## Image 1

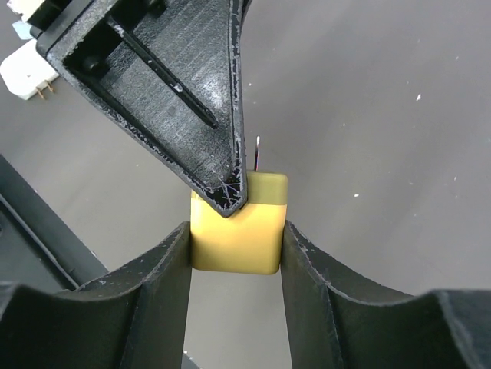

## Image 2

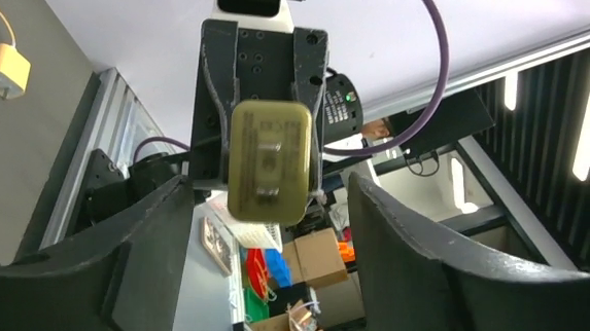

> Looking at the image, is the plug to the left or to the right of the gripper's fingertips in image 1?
left
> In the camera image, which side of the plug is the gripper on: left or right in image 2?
right
